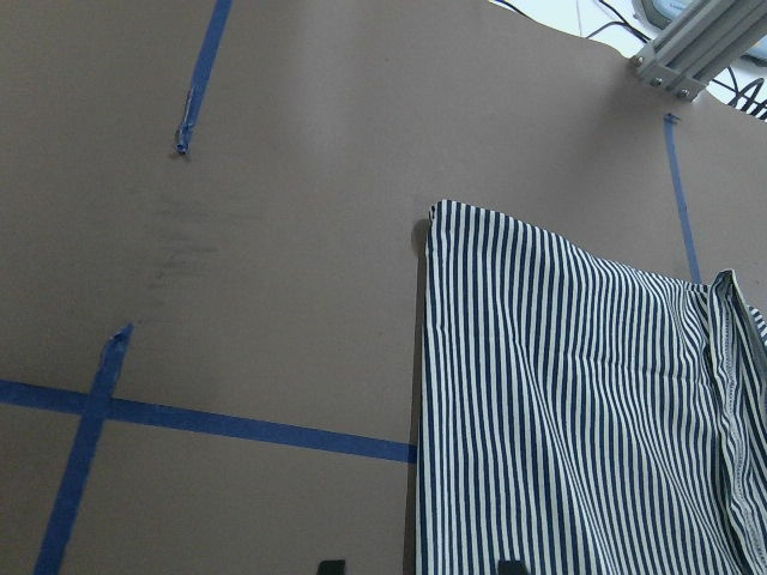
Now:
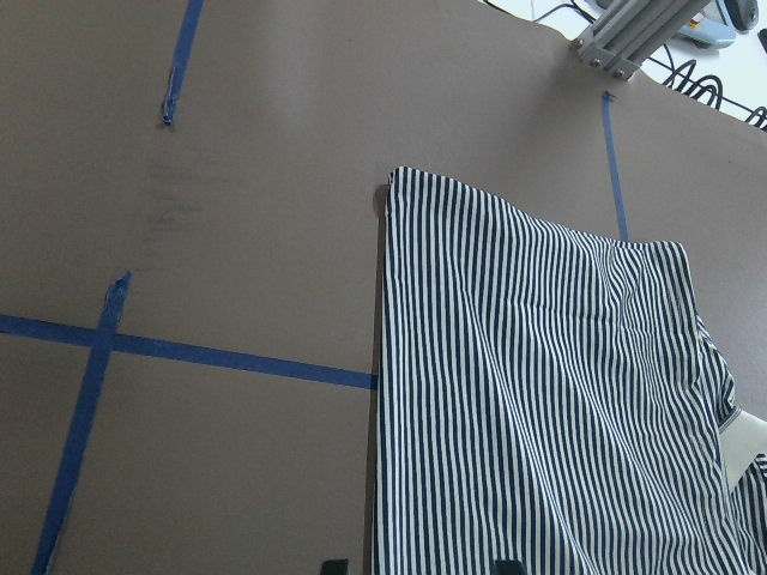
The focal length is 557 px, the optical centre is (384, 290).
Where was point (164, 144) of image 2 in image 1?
[178, 176]
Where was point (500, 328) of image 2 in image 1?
[559, 388]
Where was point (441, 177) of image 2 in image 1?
[490, 212]
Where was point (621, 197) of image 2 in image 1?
[691, 231]
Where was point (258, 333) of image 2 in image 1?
[277, 396]
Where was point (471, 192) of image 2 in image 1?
[525, 229]
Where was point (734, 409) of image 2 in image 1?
out of view
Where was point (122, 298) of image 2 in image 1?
[121, 356]
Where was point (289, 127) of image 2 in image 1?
[318, 156]
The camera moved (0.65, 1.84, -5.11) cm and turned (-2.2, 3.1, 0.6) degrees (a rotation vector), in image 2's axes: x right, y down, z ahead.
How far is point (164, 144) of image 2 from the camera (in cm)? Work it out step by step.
Match in image 1: (178, 176)
Lens distortion: small
With the camera's turn undone = (178, 176) rotated by (2.2, -3.1, -0.6) degrees = (140, 153)
Disparity in x = 140 - 164 = -24 px
Pixels from centre = 140 - 384 = -244 px
Depth = (focal length × move right - pixels from centre × move ahead) / disparity = (557 × 0.65 - (-244) × (-5.11)) / (-24) = (362.05 - 1246.84) / (-24) = -884.79 / (-24) = 36.9 cm
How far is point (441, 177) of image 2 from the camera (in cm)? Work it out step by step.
Match in image 1: (490, 212)
Lens distortion: small
With the camera's turn undone = (490, 212) rotated by (2.2, -3.1, -0.6) degrees = (459, 190)
Disparity in x = 459 - 441 = 18 px
Pixels from centre = 459 - 384 = 75 px
Depth = (focal length × move right - pixels from centre × move ahead) / disparity = (557 × 0.65 - 75 × (-5.11)) / 18 = (362.05 - (-383.25)) / 18 = 745.3 / 18 = 41.4 cm
